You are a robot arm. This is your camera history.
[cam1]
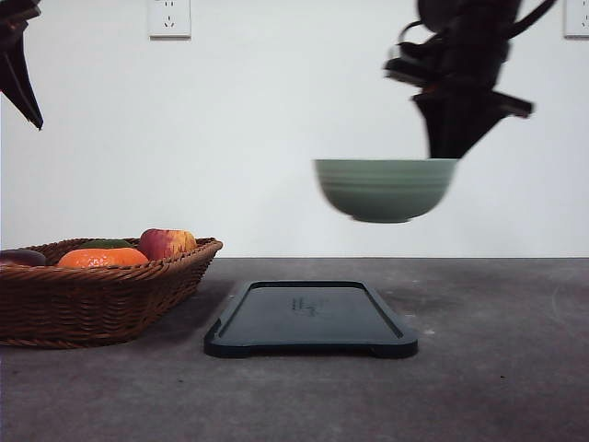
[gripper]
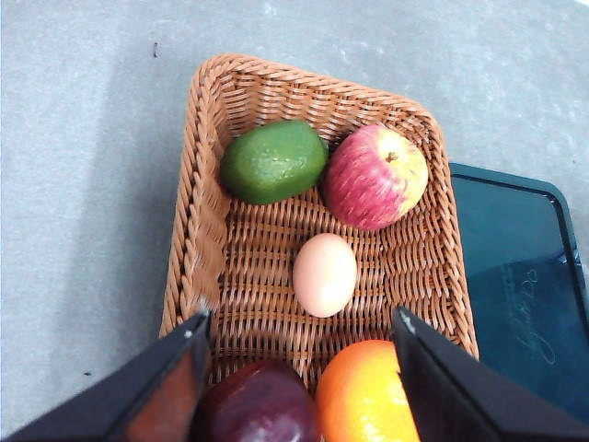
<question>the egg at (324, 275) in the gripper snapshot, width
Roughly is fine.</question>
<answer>43mm</answer>
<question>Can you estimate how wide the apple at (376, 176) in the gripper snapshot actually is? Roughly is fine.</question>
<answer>69mm</answer>
